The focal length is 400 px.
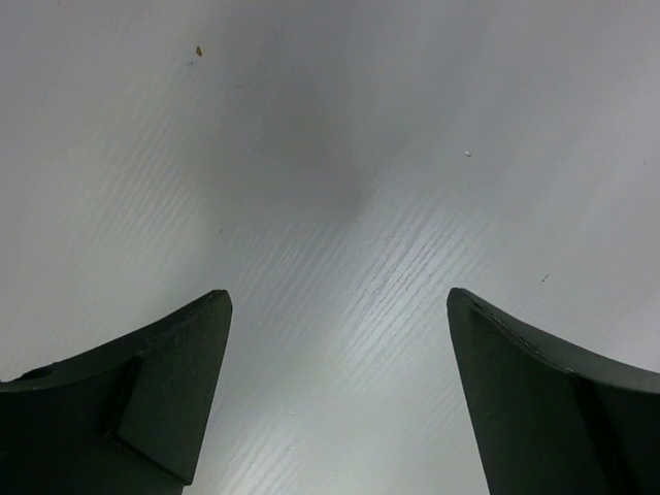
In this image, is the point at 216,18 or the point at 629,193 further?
the point at 629,193

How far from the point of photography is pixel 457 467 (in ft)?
0.865

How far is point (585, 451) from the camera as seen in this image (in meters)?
0.065

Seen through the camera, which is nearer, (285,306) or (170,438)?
(170,438)

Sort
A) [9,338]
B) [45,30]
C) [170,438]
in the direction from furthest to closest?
1. [9,338]
2. [45,30]
3. [170,438]

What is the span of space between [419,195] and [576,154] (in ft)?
0.279

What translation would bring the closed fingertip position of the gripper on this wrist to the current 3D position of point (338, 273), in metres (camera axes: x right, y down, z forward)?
(0.001, -0.006, 0.064)

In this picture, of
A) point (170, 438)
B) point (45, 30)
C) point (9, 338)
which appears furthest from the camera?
point (9, 338)

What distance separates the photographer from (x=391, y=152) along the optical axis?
0.196 m

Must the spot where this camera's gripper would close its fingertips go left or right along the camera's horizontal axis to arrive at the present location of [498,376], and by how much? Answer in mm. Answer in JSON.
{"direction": "right", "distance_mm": 40}

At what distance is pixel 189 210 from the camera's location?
0.195m

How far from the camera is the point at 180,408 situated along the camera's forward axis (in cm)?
10.5

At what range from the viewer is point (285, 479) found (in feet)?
0.829

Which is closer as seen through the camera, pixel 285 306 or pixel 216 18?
pixel 216 18

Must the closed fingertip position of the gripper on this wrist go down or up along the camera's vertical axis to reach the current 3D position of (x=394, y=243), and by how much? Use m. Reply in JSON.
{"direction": "up", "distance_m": 0.021}

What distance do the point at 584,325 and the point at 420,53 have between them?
0.183 metres

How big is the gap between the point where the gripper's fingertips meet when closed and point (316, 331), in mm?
79

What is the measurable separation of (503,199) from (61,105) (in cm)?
21.5

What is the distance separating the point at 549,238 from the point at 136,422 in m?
0.213

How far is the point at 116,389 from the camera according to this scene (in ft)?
0.248

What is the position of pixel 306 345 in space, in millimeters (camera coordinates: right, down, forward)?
(-16, 54, 224)

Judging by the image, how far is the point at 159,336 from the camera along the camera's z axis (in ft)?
0.323

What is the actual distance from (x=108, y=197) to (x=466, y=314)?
16.8 cm

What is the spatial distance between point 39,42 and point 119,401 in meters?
0.169

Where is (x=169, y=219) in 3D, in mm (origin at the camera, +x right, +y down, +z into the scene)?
(-81, -14, 196)

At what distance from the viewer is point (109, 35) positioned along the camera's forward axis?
0.170m

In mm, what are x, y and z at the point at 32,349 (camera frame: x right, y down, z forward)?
(-160, 53, 210)
